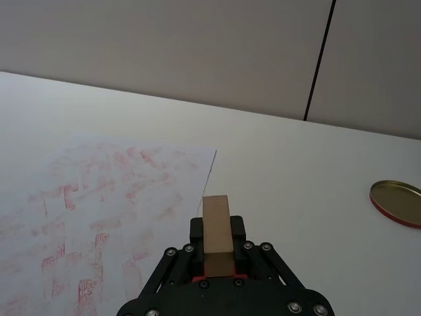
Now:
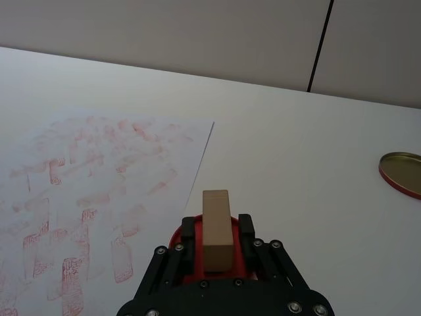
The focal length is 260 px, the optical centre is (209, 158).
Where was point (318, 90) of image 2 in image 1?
[314, 119]
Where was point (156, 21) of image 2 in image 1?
[164, 54]
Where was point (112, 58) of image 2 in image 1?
[121, 86]
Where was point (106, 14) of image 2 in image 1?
[117, 47]
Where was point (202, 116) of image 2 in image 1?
[205, 143]
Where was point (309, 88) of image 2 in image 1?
[305, 117]
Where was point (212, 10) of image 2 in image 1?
[215, 46]
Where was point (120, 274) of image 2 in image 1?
[131, 296]
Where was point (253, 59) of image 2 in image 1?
[253, 90]
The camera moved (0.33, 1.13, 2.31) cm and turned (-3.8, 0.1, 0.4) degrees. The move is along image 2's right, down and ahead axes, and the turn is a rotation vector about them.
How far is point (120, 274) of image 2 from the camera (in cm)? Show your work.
Match in image 1: (131, 296)
Lens distortion: small
With the camera's turn undone = (131, 296) rotated by (3.8, -0.1, -0.4) degrees = (134, 275)
Disparity in x = 134 - 120 = 14 px
Pixels from centre = 134 - 209 = -75 px
Depth = (focal length * move right - pixels from centre * move ahead) / disparity = (260 * 0.33 - (-75) * 2.31) / 14 = (85.8 - (-173.25)) / 14 = 259.05 / 14 = 18.5 cm
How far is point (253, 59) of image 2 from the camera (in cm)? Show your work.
Match in image 1: (253, 90)
Lens distortion: small
With the camera's turn undone = (253, 90) rotated by (3.8, -0.1, -0.4) degrees = (253, 71)
Disparity in y = 71 - 59 = 12 px
Pixels from centre = 71 - 158 = -87 px
Depth = (focal length * move down - pixels from centre * move ahead) / disparity = (260 * 1.13 - (-87) * 2.31) / 12 = (293.8 - (-200.97)) / 12 = 494.77 / 12 = 41.2 cm
